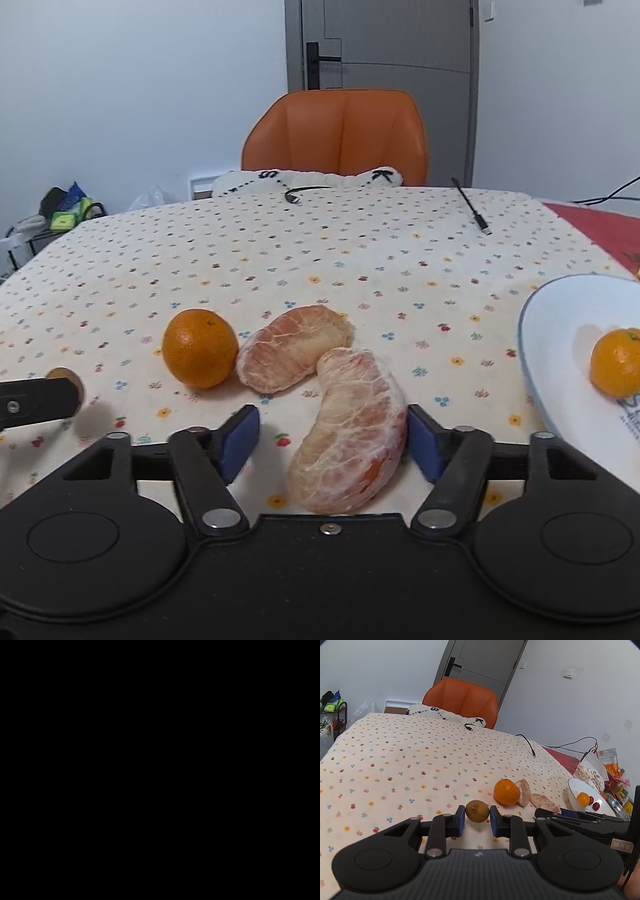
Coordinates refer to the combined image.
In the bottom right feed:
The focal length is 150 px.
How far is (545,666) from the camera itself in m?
1.090

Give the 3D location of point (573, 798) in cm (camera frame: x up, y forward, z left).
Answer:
(-5.3, 26.4, -20.0)

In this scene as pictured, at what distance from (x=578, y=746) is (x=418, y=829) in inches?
44.14

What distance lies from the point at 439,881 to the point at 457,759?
0.268 metres

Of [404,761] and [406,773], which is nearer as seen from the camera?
[406,773]

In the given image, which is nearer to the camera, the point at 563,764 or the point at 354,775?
the point at 354,775

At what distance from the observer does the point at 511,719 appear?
1583 mm

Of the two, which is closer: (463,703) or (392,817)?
(392,817)

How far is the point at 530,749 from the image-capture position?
54.4 cm

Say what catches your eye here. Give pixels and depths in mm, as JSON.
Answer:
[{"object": "table", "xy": [400, 764], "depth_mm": 225}, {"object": "small brown-green fruit", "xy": [477, 813], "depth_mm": 149}]

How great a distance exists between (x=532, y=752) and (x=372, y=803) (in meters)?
0.506

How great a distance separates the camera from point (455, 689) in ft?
2.751

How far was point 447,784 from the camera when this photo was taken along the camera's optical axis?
0.227 m

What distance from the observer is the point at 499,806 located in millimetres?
228

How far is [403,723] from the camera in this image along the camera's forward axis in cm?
36.2

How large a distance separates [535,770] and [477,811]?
298 millimetres

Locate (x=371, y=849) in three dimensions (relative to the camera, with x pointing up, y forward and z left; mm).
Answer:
(-36, 50, 51)

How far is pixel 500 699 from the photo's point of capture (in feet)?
5.642
